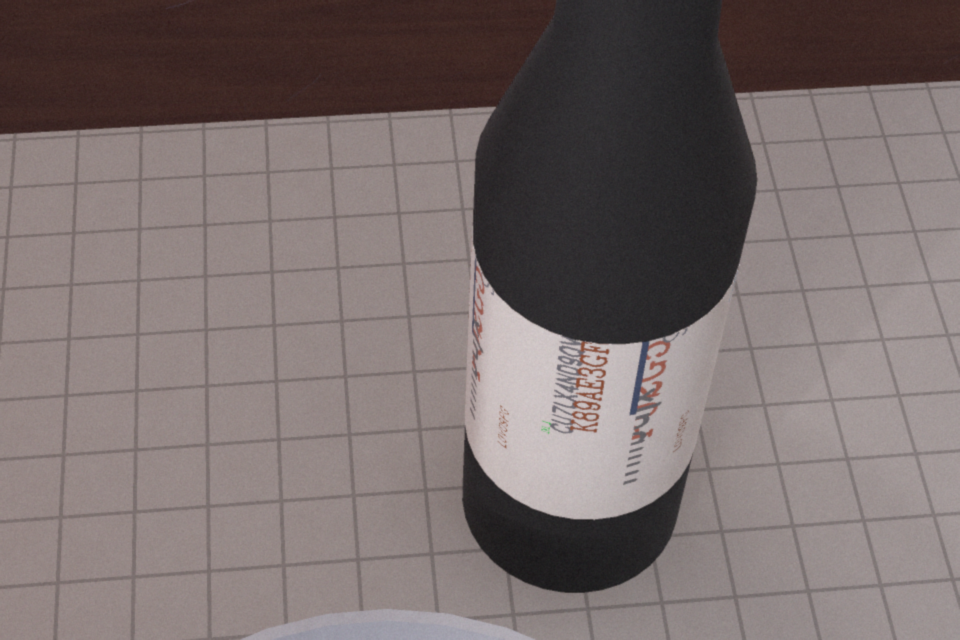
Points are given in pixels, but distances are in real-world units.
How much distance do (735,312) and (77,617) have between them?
0.209 m

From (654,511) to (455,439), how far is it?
0.073 metres

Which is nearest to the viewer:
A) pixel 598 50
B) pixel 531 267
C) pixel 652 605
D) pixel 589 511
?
pixel 598 50

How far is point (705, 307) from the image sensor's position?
369 mm

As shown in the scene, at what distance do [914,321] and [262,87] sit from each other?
0.461 metres

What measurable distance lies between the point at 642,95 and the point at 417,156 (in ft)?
0.754

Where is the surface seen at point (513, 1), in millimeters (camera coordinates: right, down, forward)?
(17, -159, 859)

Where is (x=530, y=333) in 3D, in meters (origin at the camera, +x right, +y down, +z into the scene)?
(0.011, 0.003, 0.373)

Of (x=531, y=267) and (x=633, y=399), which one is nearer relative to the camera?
(x=531, y=267)

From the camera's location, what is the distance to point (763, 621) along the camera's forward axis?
17.98 inches

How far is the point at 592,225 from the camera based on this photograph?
34.2cm

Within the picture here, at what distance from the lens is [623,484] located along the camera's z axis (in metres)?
0.416

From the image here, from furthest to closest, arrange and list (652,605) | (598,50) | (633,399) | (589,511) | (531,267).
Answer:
(652,605)
(589,511)
(633,399)
(531,267)
(598,50)

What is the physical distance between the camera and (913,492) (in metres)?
0.481

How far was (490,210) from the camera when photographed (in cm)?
35.7

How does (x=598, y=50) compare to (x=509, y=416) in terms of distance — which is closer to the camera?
(x=598, y=50)

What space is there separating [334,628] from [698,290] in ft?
0.392

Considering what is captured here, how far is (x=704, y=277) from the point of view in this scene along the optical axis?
35.8 cm

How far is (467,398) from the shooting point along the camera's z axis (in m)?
0.430

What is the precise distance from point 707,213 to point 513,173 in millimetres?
40

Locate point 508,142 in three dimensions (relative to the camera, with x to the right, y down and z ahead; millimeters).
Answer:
(6, -36, 349)

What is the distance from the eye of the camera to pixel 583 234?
34.4cm

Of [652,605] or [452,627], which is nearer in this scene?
[452,627]
